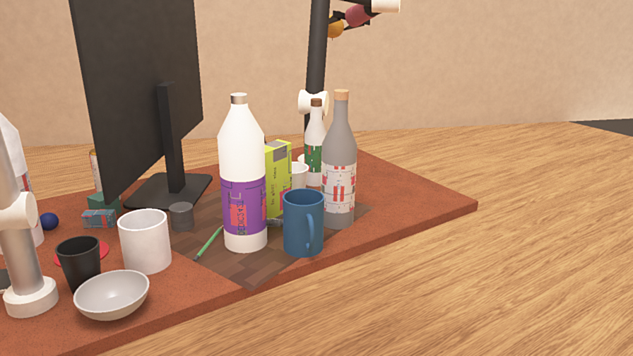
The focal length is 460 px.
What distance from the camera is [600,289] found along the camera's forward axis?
2.077m

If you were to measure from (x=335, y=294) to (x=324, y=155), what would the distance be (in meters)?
1.191

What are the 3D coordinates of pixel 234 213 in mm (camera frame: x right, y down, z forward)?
(-159, 69, 886)

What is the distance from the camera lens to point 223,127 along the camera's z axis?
0.845 meters

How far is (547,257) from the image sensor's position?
232.3cm

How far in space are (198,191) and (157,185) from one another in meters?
0.117

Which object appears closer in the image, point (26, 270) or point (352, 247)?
point (26, 270)

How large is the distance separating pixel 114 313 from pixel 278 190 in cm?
43.8

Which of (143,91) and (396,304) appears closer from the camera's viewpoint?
(143,91)

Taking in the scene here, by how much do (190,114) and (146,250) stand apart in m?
0.565

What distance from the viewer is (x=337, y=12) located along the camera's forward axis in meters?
1.360

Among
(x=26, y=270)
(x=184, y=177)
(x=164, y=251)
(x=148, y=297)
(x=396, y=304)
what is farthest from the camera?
(x=396, y=304)

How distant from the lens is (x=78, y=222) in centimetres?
102.6

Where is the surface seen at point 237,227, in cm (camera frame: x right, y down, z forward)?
(-15.4, 9.8, 89.6)

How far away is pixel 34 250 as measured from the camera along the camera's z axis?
72.6 centimetres

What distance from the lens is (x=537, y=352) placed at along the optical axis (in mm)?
1713

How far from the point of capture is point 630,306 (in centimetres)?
196.8
